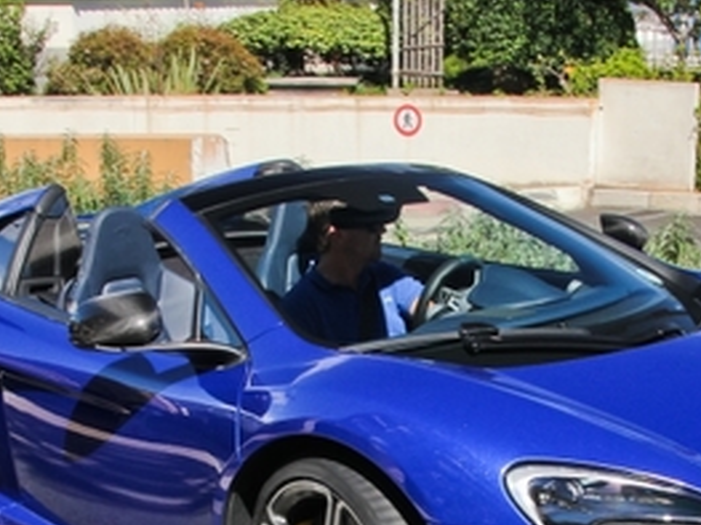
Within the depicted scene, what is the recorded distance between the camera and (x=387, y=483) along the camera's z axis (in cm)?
375

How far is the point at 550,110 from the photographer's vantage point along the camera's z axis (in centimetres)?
1880

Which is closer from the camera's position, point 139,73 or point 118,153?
point 118,153

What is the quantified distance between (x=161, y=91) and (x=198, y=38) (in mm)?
5152

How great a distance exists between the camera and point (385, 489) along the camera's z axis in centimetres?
376

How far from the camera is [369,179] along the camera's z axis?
16.2 ft

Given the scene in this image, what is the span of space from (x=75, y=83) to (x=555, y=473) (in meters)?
21.0

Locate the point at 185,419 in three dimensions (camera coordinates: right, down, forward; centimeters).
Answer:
(-41, 39, 422)

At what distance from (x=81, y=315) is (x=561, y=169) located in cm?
1497

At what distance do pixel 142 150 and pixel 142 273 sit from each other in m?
9.61

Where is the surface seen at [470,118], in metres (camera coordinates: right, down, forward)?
(1.34, -1.60, 18.80)

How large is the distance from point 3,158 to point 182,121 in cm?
494

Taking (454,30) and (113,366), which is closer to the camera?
(113,366)

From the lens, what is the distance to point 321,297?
4.48 m

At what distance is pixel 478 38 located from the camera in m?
30.4

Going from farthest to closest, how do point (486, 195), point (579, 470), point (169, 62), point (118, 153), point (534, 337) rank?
point (169, 62) > point (118, 153) > point (486, 195) > point (534, 337) > point (579, 470)

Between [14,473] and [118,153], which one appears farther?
[118,153]

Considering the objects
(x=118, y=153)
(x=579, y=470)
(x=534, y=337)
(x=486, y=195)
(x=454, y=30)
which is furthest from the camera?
(x=454, y=30)

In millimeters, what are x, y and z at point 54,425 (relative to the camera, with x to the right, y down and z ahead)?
(-808, 445, 4601)

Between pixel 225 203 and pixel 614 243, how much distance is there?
1.22m

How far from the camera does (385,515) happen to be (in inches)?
146

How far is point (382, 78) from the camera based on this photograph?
3658cm

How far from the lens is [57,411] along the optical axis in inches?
181
